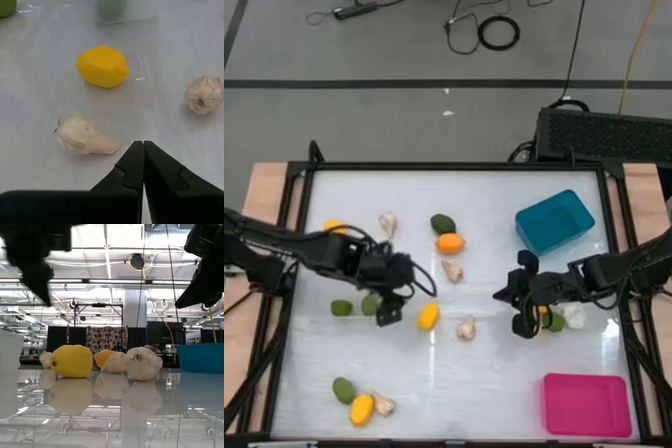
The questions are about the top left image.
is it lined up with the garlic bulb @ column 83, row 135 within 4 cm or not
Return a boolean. False
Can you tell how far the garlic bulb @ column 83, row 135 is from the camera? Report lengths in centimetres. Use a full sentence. Looking through the camera, the garlic bulb @ column 83, row 135 is about 20.0 cm away.
